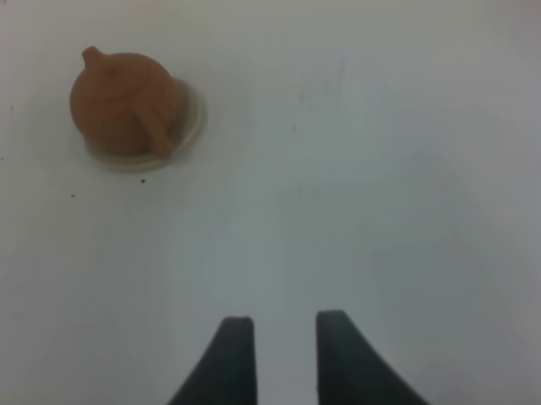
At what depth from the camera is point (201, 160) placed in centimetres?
46.6

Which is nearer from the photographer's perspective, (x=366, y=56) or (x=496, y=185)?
(x=496, y=185)

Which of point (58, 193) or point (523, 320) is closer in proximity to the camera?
point (523, 320)

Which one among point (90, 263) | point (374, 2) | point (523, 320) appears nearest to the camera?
point (523, 320)

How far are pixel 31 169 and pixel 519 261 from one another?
0.40 m

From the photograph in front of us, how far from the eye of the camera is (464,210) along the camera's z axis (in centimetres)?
38.8

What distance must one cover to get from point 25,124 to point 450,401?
1.453 feet

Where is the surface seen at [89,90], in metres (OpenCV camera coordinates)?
(-0.141, -0.088, 0.438)

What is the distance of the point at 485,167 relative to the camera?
40.5 centimetres

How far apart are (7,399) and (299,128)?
11.42 inches

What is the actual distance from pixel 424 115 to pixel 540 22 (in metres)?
0.14

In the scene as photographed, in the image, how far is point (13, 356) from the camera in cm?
39.3

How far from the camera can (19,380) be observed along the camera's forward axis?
38.1 cm

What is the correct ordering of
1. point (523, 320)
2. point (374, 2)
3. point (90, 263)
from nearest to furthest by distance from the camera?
point (523, 320), point (90, 263), point (374, 2)

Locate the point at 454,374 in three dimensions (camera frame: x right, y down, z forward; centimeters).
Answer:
(10.4, 9.8, 32.6)

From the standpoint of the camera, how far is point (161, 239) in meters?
0.43

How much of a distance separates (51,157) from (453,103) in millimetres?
347

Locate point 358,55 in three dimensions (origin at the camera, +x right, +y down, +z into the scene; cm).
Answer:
(7.7, -13.0, 50.2)

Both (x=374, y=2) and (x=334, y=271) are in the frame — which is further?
(x=374, y=2)

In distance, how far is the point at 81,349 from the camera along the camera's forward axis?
0.39 m

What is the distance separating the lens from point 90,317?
39.9 cm

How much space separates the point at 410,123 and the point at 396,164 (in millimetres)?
41

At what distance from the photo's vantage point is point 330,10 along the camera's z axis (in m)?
0.55
